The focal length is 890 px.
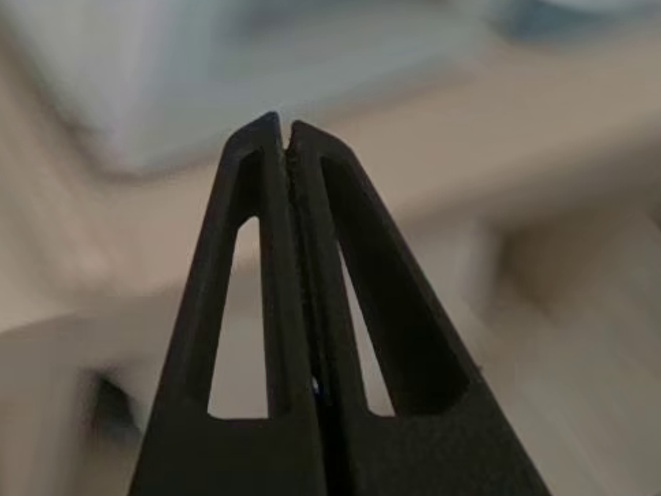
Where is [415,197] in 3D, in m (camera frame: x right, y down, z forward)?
(0.063, -0.040, 0.695)

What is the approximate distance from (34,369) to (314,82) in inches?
11.64

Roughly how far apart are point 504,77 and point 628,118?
12.3 cm

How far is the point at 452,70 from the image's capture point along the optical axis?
0.821 metres

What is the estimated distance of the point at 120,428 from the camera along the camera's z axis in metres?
1.011

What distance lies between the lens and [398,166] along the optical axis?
2.336ft

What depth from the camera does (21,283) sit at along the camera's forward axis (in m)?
0.527

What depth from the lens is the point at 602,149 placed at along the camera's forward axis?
0.840 m

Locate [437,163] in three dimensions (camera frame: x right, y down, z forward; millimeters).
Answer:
(84, -70, 730)

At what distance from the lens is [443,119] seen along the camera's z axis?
2.527 ft

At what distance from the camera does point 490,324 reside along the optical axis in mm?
1328

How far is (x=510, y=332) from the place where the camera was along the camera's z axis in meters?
1.332

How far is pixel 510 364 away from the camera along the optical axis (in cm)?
134.8

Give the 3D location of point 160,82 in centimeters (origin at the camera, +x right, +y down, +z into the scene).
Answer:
(-10.7, -10.4, 54.3)
